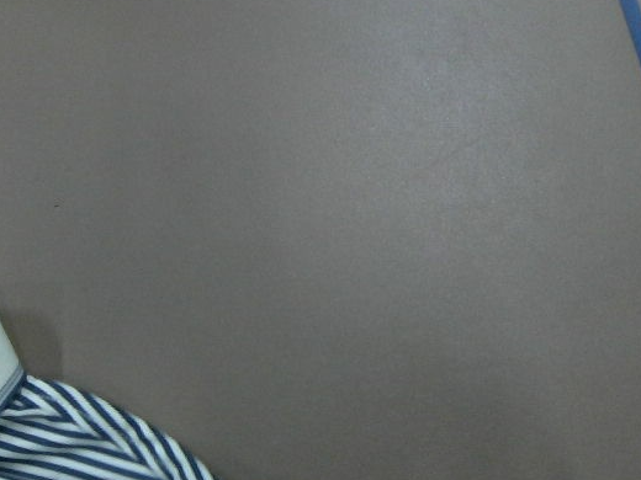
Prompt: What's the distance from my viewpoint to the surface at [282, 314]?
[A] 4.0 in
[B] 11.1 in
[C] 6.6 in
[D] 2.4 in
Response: B

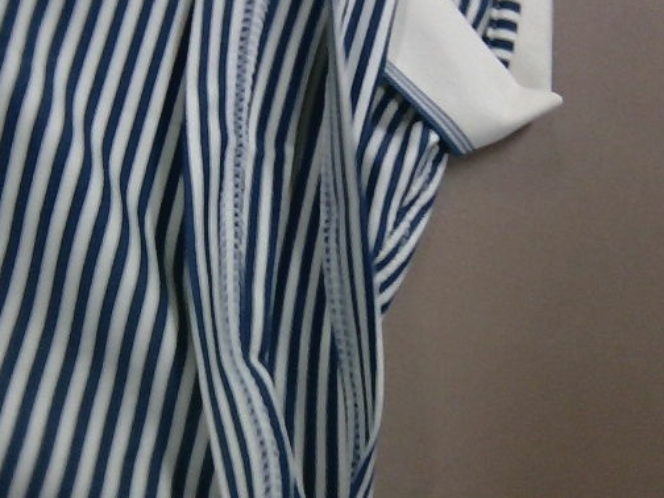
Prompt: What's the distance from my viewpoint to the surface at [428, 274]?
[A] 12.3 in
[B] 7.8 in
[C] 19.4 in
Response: B

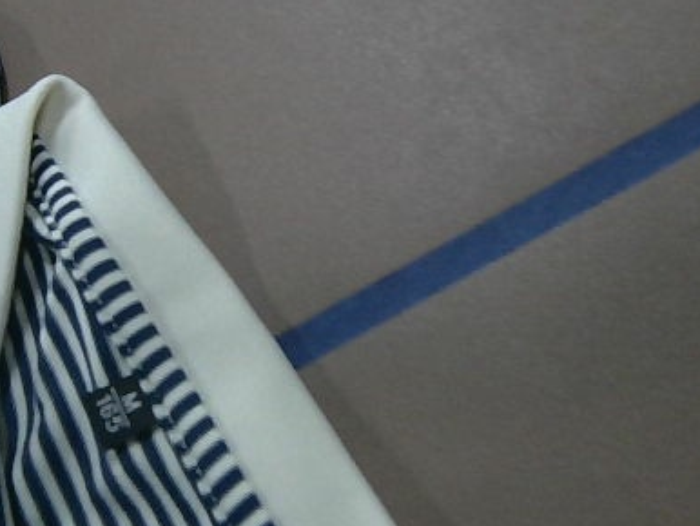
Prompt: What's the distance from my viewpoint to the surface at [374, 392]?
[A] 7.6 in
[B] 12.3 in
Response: A

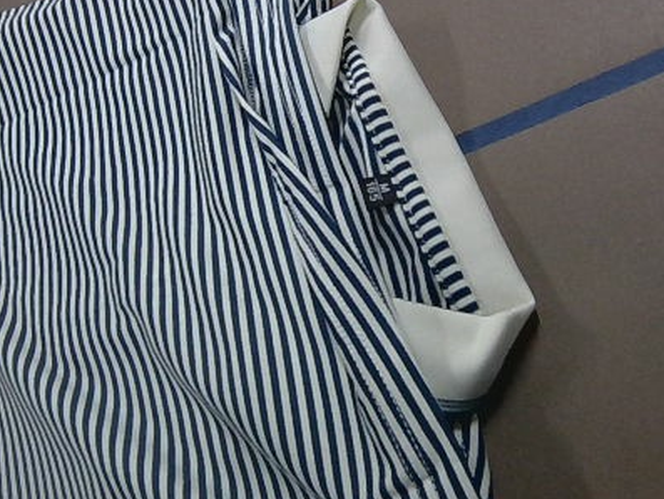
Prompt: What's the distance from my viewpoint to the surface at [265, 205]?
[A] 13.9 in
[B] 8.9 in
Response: A

